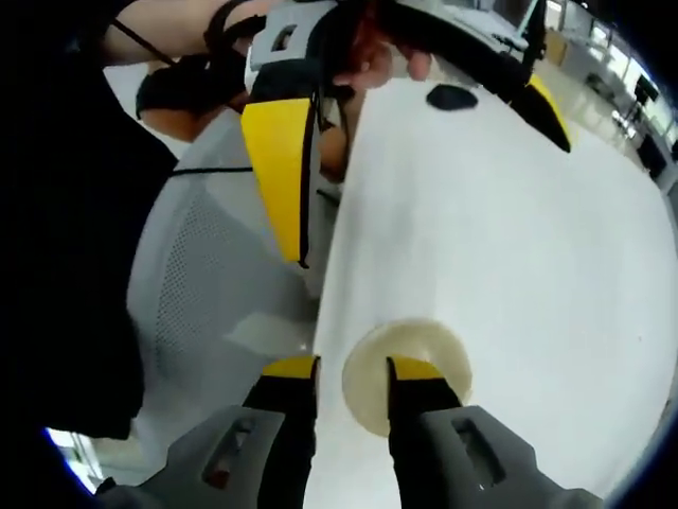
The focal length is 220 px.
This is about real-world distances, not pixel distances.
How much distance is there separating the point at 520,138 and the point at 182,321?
0.533m

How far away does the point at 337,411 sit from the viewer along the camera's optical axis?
199 millimetres

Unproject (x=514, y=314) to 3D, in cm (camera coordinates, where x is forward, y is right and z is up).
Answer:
(19.8, 18.3, -6.3)

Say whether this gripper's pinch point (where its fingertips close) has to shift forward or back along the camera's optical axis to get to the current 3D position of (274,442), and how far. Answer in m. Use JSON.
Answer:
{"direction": "back", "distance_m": 0.083}

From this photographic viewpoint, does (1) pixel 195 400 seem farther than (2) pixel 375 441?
No

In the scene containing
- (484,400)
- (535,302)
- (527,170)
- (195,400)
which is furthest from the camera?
(527,170)

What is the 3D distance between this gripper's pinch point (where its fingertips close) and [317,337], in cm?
11.6

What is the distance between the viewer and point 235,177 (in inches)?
7.61

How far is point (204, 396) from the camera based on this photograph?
6.39 inches

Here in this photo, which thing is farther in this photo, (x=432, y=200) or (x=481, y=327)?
(x=432, y=200)

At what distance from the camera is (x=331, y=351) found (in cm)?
22.2

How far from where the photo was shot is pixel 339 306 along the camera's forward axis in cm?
23.6

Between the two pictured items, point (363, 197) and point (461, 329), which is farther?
point (363, 197)

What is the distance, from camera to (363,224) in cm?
26.1

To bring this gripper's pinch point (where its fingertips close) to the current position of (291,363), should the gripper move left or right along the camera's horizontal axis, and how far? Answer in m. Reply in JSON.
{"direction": "left", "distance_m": 0.039}

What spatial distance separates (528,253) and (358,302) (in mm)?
217

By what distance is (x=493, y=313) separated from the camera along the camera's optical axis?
0.669 feet

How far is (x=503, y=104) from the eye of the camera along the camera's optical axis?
297 millimetres

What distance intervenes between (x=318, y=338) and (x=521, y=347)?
23.1 cm

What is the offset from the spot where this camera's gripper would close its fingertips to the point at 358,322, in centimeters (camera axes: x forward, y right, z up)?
(9.9, -0.3, -1.2)

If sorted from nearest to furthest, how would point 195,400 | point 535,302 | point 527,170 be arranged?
point 195,400, point 535,302, point 527,170

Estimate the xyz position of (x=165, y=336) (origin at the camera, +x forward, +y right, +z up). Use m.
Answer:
(0.141, -0.165, -0.070)

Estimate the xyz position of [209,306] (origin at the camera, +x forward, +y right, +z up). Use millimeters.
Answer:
(180, -135, -46)

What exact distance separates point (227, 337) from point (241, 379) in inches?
2.06

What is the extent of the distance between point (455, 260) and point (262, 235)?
210 millimetres

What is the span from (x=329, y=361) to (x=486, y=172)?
0.312 m

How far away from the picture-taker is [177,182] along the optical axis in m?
0.151
